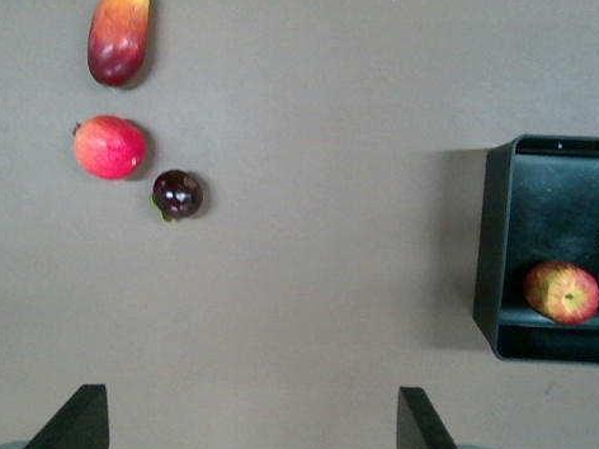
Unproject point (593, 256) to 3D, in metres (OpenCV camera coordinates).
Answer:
(0.365, 0.040, 0.619)

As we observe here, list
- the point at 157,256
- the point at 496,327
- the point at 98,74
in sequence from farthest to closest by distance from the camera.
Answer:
the point at 157,256
the point at 98,74
the point at 496,327

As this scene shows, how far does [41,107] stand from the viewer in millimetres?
622

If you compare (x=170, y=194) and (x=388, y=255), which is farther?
(x=388, y=255)

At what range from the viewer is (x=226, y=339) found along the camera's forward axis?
25.54 inches

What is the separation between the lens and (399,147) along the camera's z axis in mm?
611

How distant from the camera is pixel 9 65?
61.6 cm

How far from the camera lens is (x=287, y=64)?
604mm

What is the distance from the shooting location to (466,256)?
0.624 meters

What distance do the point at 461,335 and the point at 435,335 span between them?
0.032 metres

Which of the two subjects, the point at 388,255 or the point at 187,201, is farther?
the point at 388,255

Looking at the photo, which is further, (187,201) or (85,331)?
(85,331)

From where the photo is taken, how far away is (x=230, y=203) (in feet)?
2.056

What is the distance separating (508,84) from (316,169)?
0.251 m

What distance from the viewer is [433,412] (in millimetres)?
133

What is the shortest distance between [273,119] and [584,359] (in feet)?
1.463

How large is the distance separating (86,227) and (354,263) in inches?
13.92

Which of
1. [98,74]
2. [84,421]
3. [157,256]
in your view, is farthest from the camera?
[157,256]

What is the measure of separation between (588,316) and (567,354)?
5.1 cm

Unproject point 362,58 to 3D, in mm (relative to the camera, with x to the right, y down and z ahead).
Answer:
(76, -201, 600)

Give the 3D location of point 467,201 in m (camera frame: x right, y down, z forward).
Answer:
(0.208, -0.029, 0.616)

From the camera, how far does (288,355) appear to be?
64.8 centimetres

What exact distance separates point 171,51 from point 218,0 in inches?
3.33
